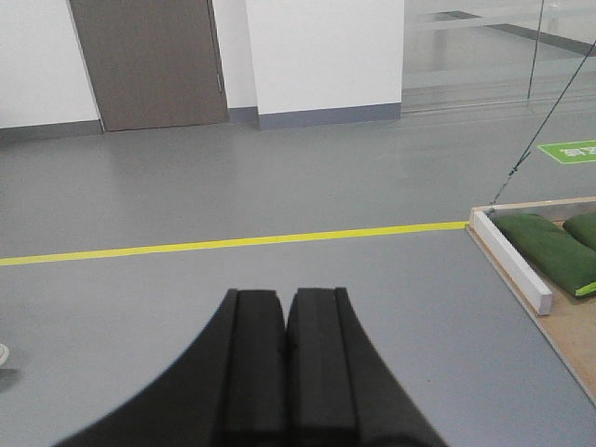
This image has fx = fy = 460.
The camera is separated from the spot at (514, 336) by 1.239 m.
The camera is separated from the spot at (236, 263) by 1.656 m.
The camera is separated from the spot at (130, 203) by 2.181 m.
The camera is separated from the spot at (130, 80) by 3.095 m.
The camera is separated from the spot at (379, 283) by 1.488 m.
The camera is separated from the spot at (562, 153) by 2.310 m.
